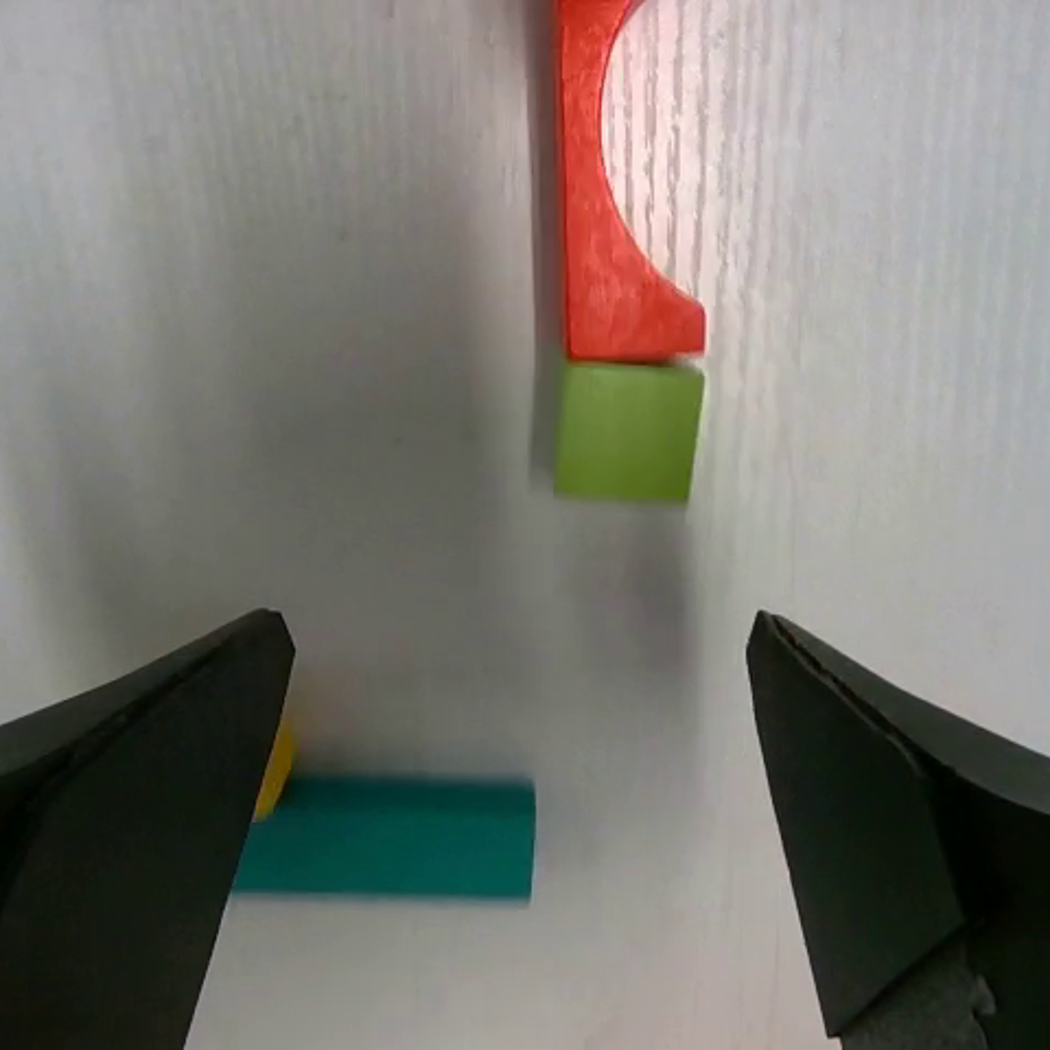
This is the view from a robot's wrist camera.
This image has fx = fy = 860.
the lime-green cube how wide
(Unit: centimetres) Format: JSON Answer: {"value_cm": 2.4}
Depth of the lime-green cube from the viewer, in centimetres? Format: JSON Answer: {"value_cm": 15.2}
